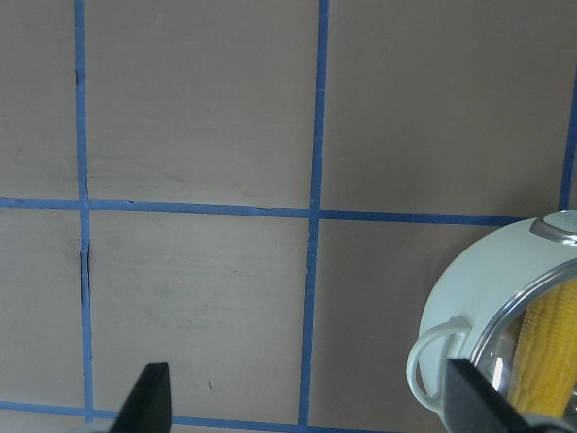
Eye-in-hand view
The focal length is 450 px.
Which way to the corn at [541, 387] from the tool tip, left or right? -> Right
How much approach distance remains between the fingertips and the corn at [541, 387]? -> 0.20 metres
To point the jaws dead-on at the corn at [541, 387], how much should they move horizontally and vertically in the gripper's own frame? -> 0.21 metres right / 0.11 metres down
